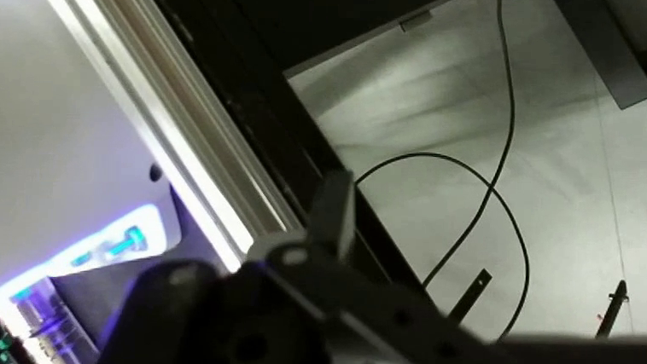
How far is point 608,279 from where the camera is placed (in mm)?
1177

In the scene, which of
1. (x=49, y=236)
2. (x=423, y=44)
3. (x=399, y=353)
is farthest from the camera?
(x=423, y=44)

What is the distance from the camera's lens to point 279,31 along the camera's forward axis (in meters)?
0.457

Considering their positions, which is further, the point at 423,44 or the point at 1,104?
the point at 423,44

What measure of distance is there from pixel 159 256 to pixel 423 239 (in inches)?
43.23

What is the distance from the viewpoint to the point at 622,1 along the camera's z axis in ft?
2.999

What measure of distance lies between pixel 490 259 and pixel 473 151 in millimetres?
262

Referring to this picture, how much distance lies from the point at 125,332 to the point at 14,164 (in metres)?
0.186

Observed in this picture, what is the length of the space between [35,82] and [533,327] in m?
1.274

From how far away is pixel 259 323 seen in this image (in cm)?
11.6

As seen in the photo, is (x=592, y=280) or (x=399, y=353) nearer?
(x=399, y=353)

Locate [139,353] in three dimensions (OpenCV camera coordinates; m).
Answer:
(-0.026, 0.024, 0.095)

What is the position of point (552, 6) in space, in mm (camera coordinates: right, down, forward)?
(380, -292, 985)

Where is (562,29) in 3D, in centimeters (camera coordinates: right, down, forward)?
(40.0, -25.6, 99.3)

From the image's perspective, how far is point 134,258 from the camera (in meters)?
0.362

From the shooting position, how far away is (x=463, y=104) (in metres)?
1.175

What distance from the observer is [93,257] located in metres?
0.361

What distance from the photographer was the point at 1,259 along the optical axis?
0.266m

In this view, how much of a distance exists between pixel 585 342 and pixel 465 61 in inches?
42.80

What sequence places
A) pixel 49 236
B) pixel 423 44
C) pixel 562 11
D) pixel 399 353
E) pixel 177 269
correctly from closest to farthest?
pixel 399 353 < pixel 177 269 < pixel 49 236 < pixel 562 11 < pixel 423 44

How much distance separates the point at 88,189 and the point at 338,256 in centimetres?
19.1

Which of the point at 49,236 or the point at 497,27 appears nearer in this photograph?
the point at 49,236

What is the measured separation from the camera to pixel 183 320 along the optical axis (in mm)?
101
